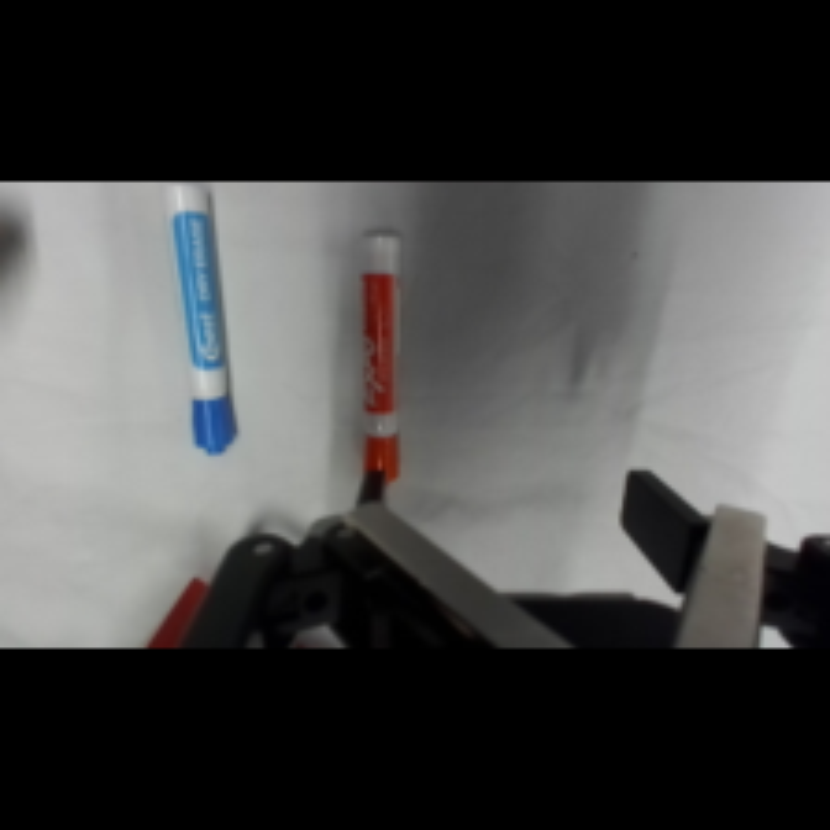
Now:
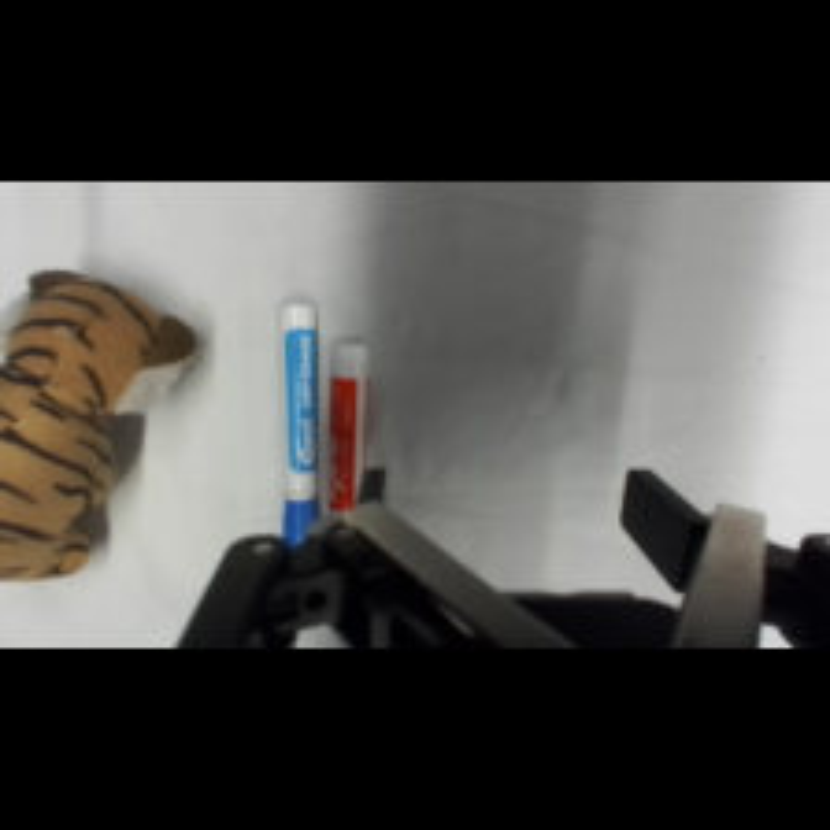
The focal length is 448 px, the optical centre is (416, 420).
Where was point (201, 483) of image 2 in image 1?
[42, 376]
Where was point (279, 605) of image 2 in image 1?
on the gripper
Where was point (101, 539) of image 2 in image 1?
out of view
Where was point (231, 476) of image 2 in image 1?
[71, 369]
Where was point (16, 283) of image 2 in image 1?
out of view
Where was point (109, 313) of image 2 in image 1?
out of view
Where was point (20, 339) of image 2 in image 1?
out of view
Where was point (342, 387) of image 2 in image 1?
moved
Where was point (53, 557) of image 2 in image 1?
out of view
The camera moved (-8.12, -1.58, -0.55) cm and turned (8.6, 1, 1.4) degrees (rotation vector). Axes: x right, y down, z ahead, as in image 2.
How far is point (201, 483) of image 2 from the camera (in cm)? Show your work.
In image 1: (42, 376)
Lens distortion: small
Corrected for the turn = (42, 376) rotated by (-8.6, -1, -1.4) degrees = (29, 453)
Parallax in x = 29 - 201 = -172 px
Pixels from centre = 29 - 416 = -387 px
Depth = (focal length * move right - pixels from centre * move ahead) / parallax = (448 * (-8.12) - (-387) * (-0.55)) / (-172) = (-3637.76 - 212.85) / (-172) = -3850.61 / (-172) = 22.4 cm
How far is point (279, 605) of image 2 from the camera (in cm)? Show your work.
In image 1: it moves with the camera, so can't triangulate
Depth ~ 9.7 cm
